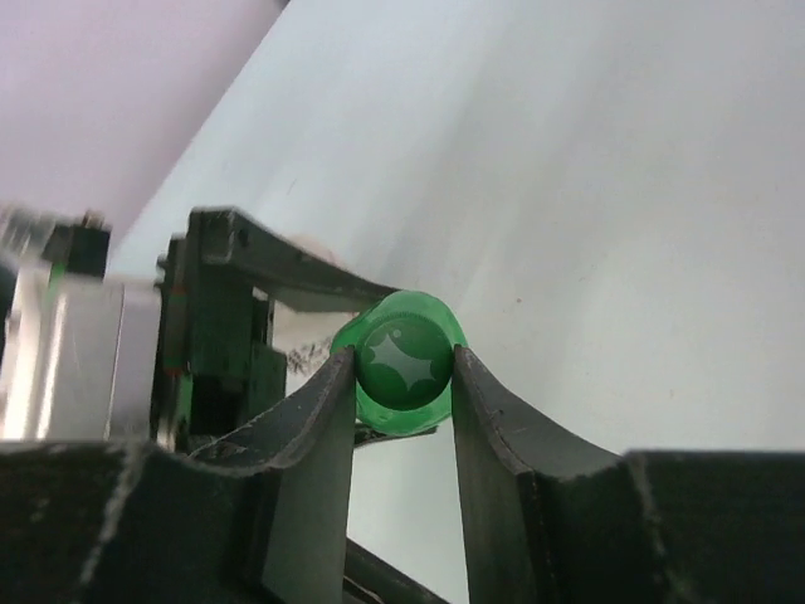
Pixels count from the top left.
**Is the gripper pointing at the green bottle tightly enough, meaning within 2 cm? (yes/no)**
Yes.

